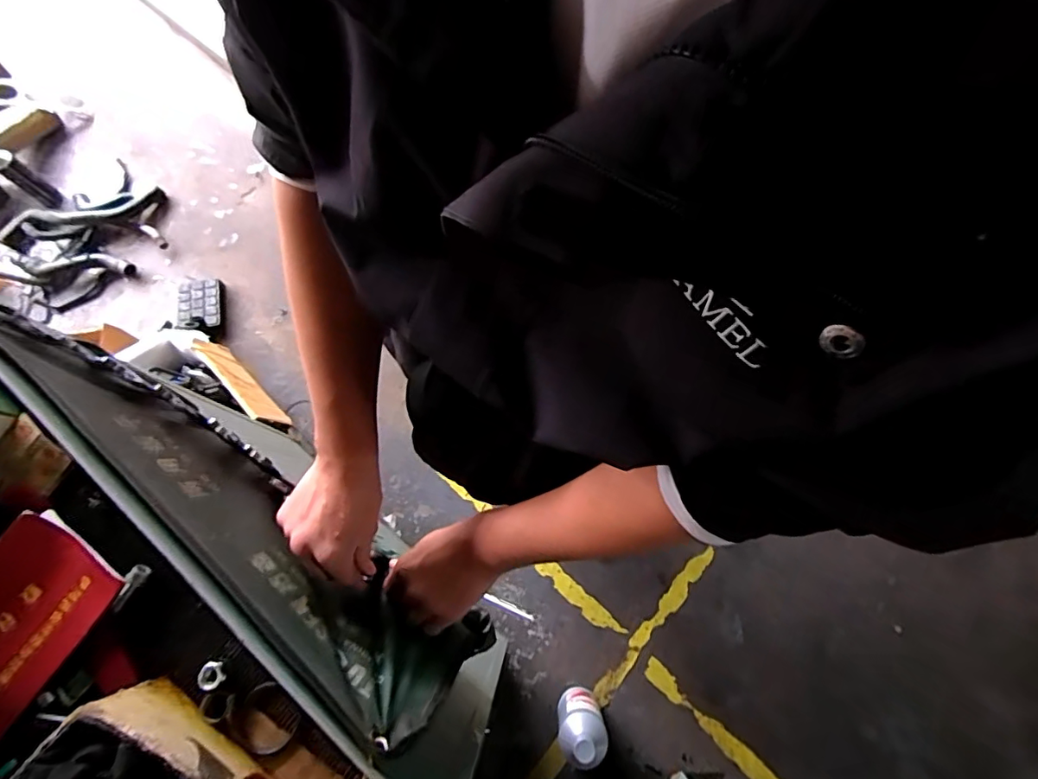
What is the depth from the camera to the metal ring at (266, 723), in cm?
36.6
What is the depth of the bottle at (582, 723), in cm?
109.4
